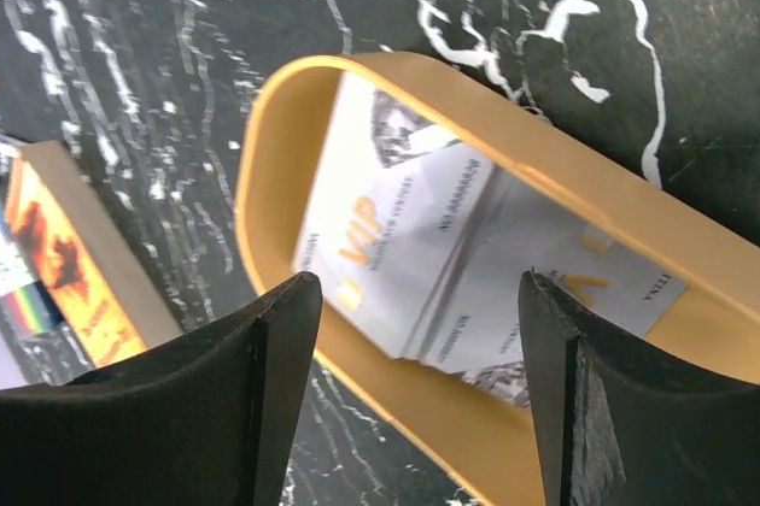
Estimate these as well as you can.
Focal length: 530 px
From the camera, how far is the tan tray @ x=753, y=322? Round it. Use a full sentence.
The z-distance from the camera to the tan tray is 10 cm.
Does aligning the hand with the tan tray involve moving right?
Yep.
